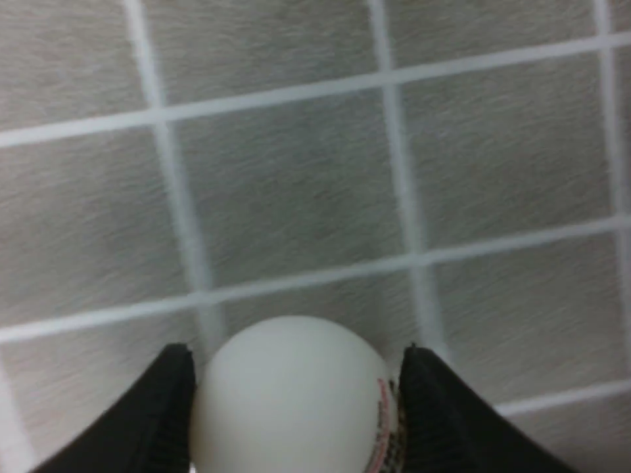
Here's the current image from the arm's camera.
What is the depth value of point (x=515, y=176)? around 0.122 m
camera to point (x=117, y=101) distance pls around 0.109 m
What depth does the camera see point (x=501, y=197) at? around 0.122 m
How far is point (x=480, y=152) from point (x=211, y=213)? around 0.054 m
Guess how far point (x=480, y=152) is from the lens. around 0.120 m
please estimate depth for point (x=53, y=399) around 0.117 m
